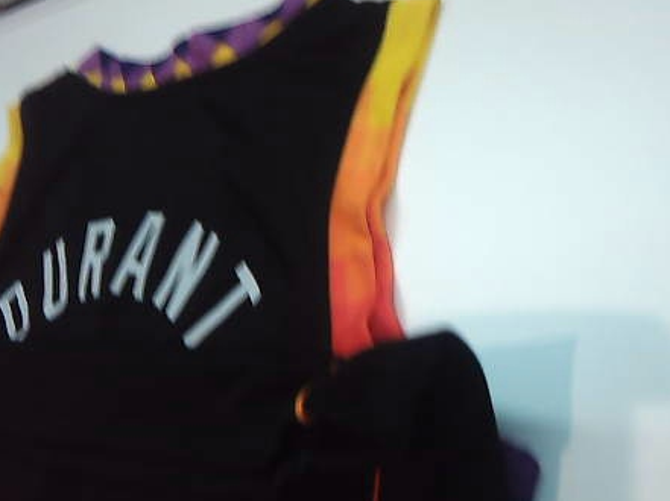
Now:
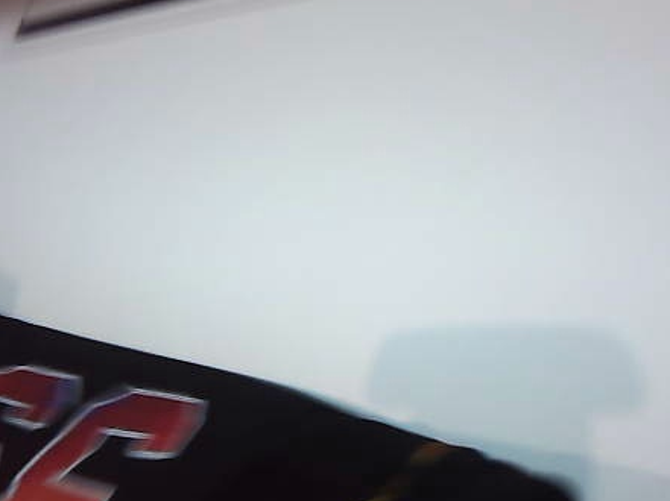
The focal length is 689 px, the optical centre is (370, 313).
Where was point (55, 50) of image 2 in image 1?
[29, 21]
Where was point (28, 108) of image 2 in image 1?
[9, 77]
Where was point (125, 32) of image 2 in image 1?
out of view
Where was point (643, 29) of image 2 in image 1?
out of view
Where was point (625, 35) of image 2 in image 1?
out of view
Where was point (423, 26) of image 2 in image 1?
out of view
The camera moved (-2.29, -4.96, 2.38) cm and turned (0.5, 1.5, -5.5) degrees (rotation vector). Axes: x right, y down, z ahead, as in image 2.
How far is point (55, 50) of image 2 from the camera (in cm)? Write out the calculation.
Same point in image 1: (29, 21)
Lens distortion: small
With the camera's turn undone = (29, 21) rotated by (-0.5, -1.5, 5.5) degrees = (37, -8)
Disparity in y = -8 − 50 = -58 px
Pixels from centre = -8 − 313 = -321 px
Depth = (focal length × move down − pixels from centre × move ahead) ÷ disparity = (689 × (-4.96) − (-321) × 2.38) ÷ (-58) = (-3417.44 − (-763.98)) ÷ (-58) = -2653.46 ÷ (-58) = 45.7 cm
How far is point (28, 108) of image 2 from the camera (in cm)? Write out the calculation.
Same point in image 1: (9, 77)
Lens distortion: small
With the camera's turn undone = (9, 77) rotated by (-0.5, -1.5, 5.5) degrees = (11, 46)
Disparity in y = 46 − 108 = -62 px
Pixels from centre = 46 − 313 = -267 px
Depth = (focal length × move down − pixels from centre × move ahead) ÷ disparity = (689 × (-4.96) − (-267) × 2.38) ÷ (-62) = (-3417.44 − (-635.46)) ÷ (-62) = -2781.98 ÷ (-62) = 44.9 cm
